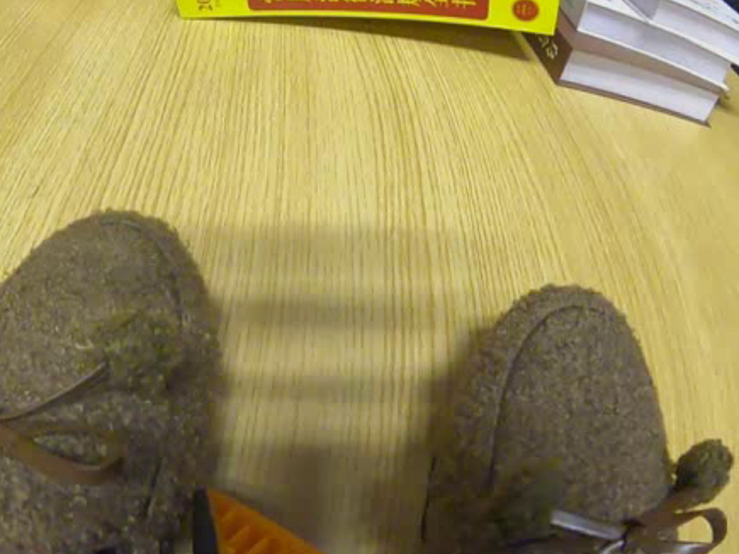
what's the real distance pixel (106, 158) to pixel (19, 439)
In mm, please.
198 millimeters

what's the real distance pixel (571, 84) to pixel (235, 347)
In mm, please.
311 millimeters

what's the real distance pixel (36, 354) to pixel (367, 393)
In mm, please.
122 millimeters

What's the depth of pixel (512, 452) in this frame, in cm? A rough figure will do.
13 centimeters

